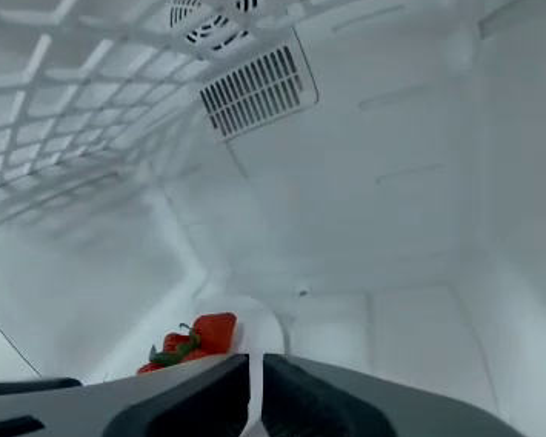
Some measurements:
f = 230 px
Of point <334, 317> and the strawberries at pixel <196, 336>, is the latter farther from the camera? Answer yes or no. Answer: no
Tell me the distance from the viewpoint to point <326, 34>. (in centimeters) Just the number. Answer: 15.4
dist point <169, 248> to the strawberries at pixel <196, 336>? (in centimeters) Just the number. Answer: 17.3
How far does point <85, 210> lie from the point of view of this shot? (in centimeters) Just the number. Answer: 19.9
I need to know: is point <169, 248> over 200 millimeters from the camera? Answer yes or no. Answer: yes
